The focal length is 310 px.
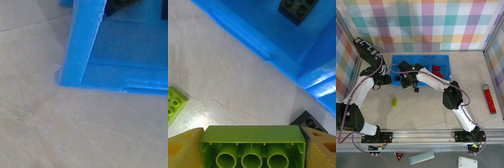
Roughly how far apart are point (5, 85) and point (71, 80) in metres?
0.071

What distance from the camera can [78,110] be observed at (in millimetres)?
231

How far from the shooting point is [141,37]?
23.7 centimetres

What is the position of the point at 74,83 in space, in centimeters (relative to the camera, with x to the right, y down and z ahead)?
(-0.6, 0.0, 17.3)

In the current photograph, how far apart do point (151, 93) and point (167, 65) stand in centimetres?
4.7

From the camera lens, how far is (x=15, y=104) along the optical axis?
0.222 metres

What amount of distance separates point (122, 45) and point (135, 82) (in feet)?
0.194

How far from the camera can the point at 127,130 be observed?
0.238m

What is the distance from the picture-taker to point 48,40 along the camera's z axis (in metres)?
0.227

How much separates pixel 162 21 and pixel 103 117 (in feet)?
0.286

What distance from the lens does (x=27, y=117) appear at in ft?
0.733

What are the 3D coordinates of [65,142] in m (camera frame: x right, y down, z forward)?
(-0.014, 0.044, 0.229)

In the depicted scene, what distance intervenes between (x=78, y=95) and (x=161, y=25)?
0.084 m

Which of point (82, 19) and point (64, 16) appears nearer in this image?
point (82, 19)

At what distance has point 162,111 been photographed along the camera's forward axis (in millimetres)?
244

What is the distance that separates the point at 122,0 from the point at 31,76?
84mm

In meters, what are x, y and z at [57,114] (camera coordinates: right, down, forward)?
(-0.020, 0.023, 0.228)

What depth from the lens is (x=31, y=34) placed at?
22.4 centimetres

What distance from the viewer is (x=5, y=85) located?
0.723 feet
